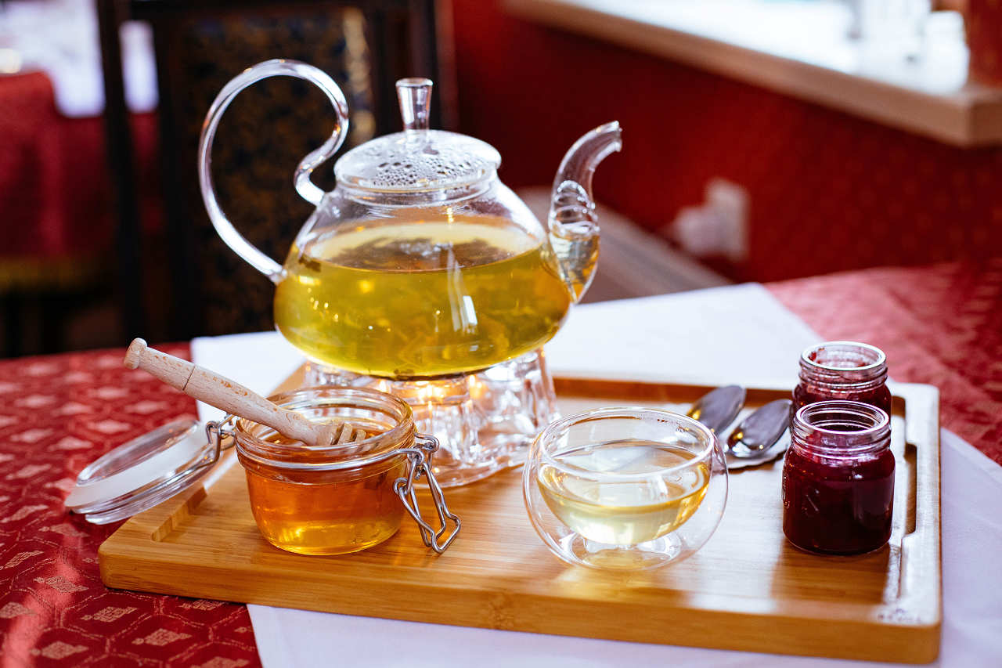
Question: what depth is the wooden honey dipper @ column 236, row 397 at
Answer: 662 mm.

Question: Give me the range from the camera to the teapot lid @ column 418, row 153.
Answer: 748 mm.

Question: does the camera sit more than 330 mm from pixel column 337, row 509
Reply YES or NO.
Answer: YES.

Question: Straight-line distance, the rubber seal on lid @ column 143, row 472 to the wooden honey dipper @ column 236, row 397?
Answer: 95 mm.

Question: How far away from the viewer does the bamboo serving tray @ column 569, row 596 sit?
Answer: 630 mm.

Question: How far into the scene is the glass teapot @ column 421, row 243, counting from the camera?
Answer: 739 mm.

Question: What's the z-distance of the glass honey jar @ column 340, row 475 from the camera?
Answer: 652 mm.

